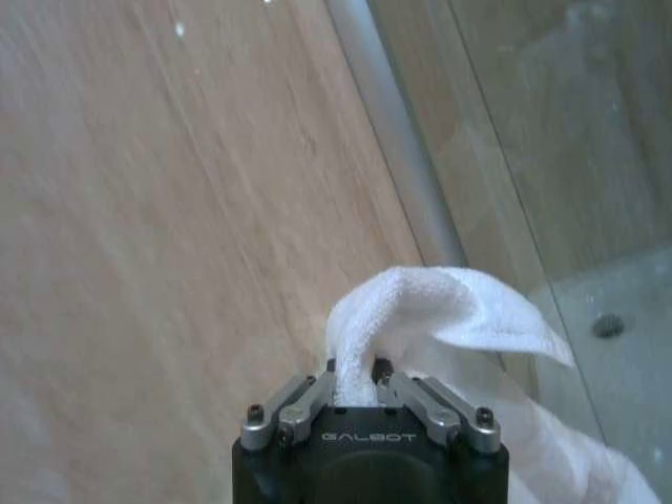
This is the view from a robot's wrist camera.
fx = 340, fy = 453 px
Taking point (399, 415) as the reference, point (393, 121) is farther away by 18.7 cm.
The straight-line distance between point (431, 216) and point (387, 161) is 6.1 cm.
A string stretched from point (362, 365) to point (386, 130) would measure 18.7 cm.
